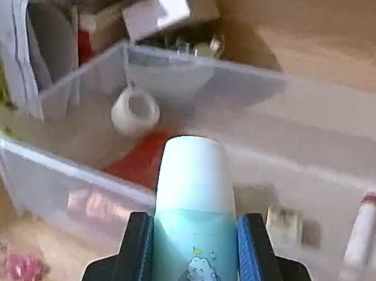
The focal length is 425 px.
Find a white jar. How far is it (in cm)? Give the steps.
Location: (135, 110)
Endpoints: (124, 135), (147, 91)
Size in pixels = sqrt((147 - 124)**2 + (135 - 91)**2) = 50 px
Actual size ~ 4.5 cm
Distance = focal length * actual size / size in pixels = 425 * 4.5 / 50 = 38.2 cm
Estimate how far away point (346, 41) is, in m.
0.390
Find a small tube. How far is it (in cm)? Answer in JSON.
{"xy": [363, 223], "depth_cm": 26.2}
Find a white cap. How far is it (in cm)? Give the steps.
Location: (194, 176)
Endpoints: (160, 172), (230, 177)
Size in pixels = sqrt((230 - 160)**2 + (177 - 172)**2) = 70 px
Actual size ~ 2.3 cm
Distance = focal length * actual size / size in pixels = 425 * 2.3 / 70 = 14.0 cm
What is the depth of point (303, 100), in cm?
31.6
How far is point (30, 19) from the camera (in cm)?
35.8
